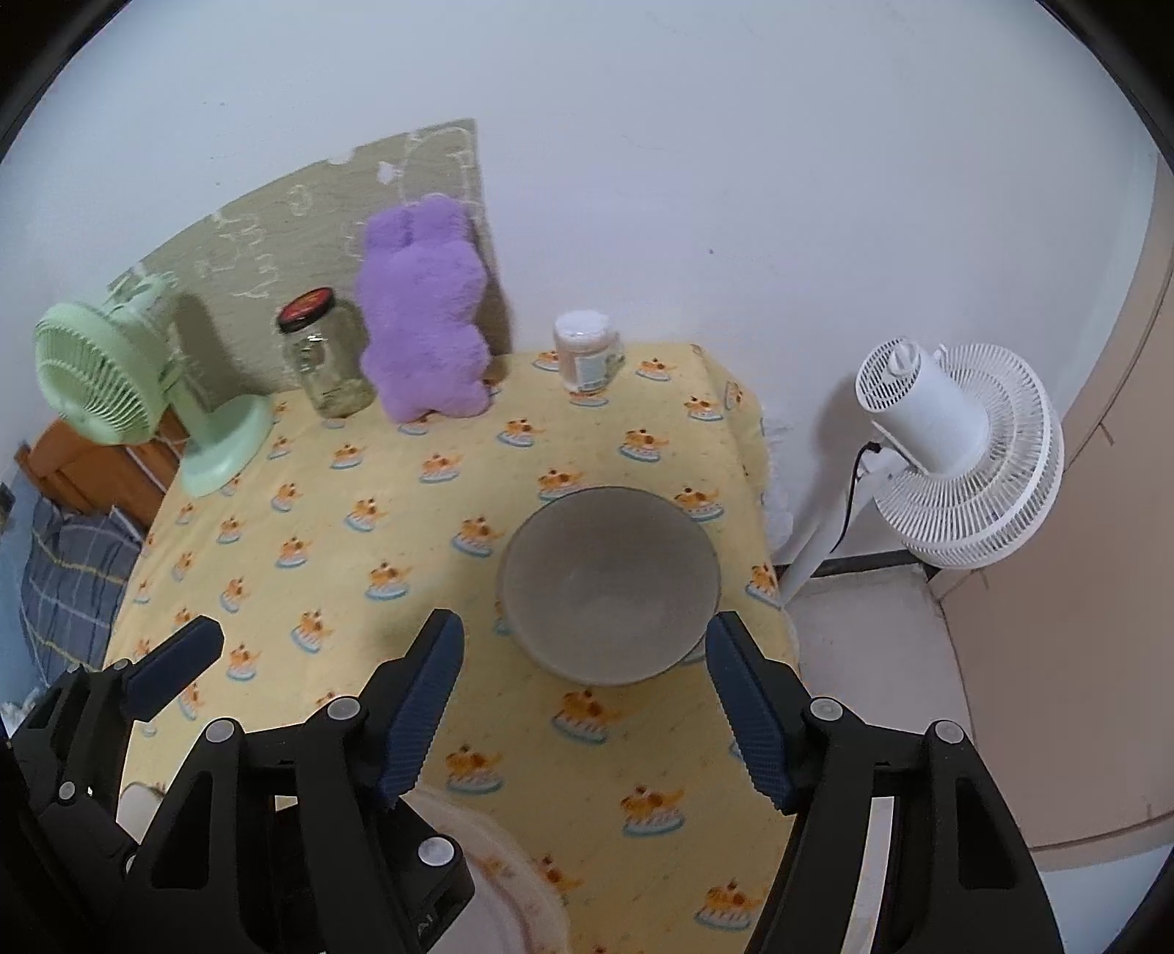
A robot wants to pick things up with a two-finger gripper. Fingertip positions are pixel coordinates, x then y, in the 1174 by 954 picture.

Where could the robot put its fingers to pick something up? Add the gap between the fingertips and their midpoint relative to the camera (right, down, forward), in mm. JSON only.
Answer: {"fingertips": [[542, 352], [625, 335]], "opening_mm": 87, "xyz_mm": [1, -161, 436]}

